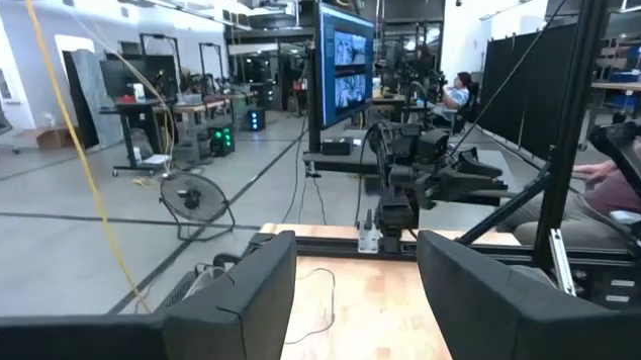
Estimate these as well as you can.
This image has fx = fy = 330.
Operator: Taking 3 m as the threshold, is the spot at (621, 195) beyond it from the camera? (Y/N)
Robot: N
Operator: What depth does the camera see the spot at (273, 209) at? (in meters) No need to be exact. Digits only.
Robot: 3.2
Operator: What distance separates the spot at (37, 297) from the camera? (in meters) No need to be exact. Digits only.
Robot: 2.1
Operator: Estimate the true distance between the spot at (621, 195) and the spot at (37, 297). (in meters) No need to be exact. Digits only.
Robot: 3.2
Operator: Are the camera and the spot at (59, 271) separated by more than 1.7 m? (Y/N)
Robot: Y
